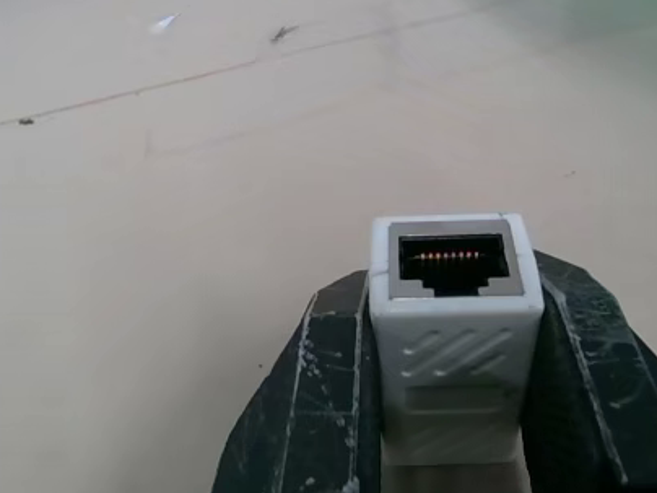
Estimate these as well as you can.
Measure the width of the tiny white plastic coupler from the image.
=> 19 mm
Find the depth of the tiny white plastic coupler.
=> 76 mm
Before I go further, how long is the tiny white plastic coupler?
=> 36 mm
